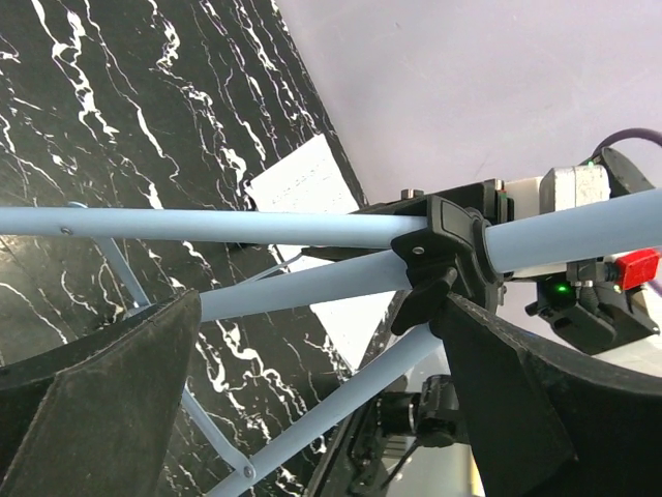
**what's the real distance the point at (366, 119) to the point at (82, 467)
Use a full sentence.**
The point at (366, 119) and the point at (82, 467) are 66.6 cm apart.

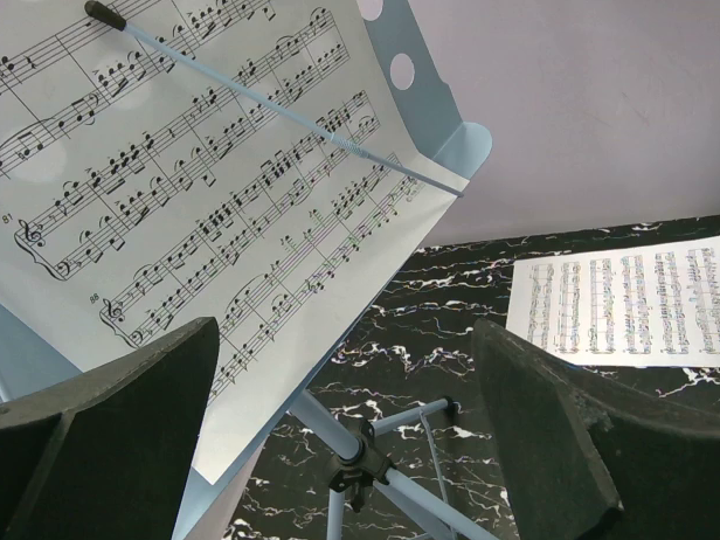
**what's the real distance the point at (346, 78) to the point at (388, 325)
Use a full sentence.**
The point at (346, 78) and the point at (388, 325) are 64.0 cm apart.

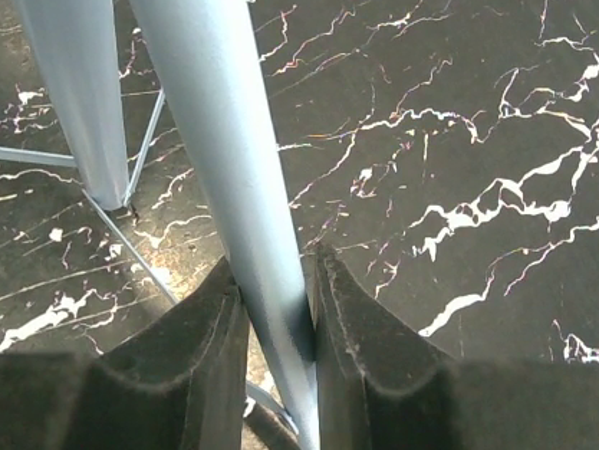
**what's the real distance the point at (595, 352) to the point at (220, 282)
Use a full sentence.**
The point at (595, 352) and the point at (220, 282) are 31.5 cm apart.

